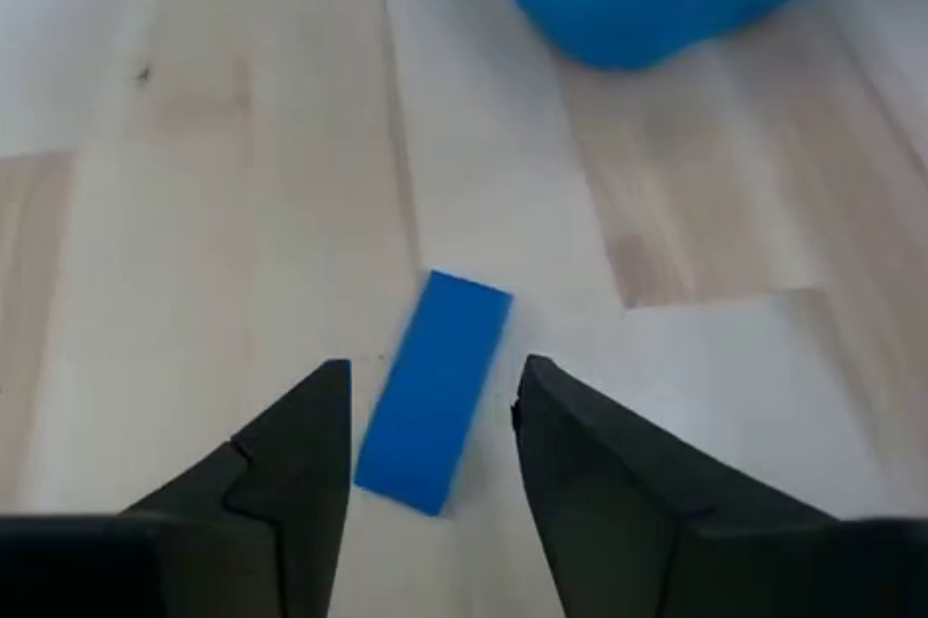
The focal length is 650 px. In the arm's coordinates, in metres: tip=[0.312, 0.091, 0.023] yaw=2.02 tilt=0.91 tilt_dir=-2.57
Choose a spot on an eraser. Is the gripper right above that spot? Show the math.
Eraser: at (434, 390)
Spot straight below the gripper: (447, 434)
Error right in the image: about -0.002 m
Error up in the image: about 0.009 m
Image right, in the arm's axes = (cos(yaw), sin(yaw)) = (cos(2.02), sin(2.02)) = (-0.434, 0.901)
Image up, in the arm's axes = (-sin(yaw), cos(yaw)) = (-0.901, -0.434)
Move = error right * image right + error up * image up = -0.002 * (-0.434, 0.901) + 0.009 * (-0.901, -0.434) = (-0.007, -0.006) m
Goal = tip + move = (0.312, 0.091) + (-0.007, -0.006) = (0.305, 0.085) m
Distance to move = sqrt((-0.007)^2 + (-0.006)^2) = 0.009 m
Lined up (within 0.02 m)? 0.009 < 0.02, so yes
